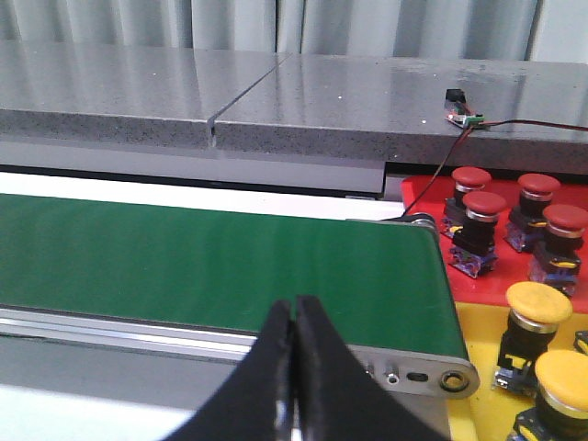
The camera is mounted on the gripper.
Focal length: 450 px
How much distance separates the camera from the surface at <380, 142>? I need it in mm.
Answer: 547 millimeters
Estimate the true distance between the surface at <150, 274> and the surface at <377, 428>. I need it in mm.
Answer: 282 millimeters
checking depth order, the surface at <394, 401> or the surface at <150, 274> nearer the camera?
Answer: the surface at <394, 401>
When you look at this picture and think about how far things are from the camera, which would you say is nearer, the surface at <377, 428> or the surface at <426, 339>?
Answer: the surface at <377, 428>
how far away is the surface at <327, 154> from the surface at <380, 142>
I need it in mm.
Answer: 67 millimeters
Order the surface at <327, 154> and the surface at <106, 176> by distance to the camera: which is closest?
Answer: the surface at <327, 154>
